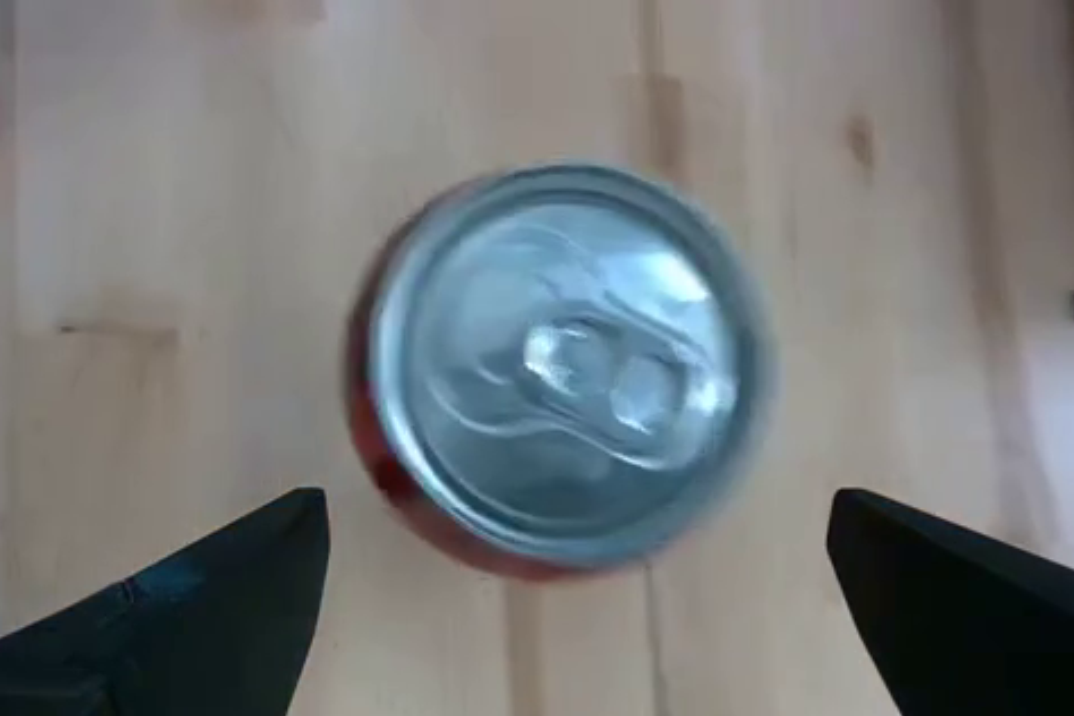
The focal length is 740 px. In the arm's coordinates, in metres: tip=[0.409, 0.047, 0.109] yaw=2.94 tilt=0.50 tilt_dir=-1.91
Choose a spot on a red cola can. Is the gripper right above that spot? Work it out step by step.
Red cola can: pixel (560, 354)
Where the gripper would land: (597, 525)
Offset right in the image ≈ -0.007 m
Offset up in the image ≈ 0.023 m
Image right, in the arm's axes = (cos(yaw), sin(yaw)) = (cos(2.94), sin(2.94)) = (-0.980, 0.200)
Image up, in the arm's axes = (-sin(yaw), cos(yaw)) = (-0.200, -0.980)
Move = offset right · image right + offset up · image up = -0.007 · (-0.980, 0.200) + 0.023 · (-0.200, -0.980) = (0.002, -0.024) m
Goal = tip + move = (0.409, 0.047) + (0.002, -0.024) = (0.411, 0.023) m
Length of the move = √(0.002² + (-0.024)²) = 0.024 m
Lined up (within 0.02 m)? 0.024 ≥ 0.02, so no
